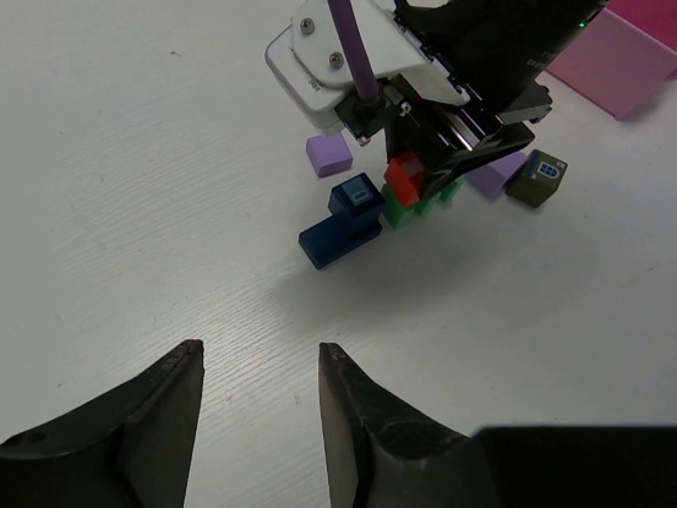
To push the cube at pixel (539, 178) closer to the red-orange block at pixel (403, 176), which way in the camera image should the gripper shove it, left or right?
Left
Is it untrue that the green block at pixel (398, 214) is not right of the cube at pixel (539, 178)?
No
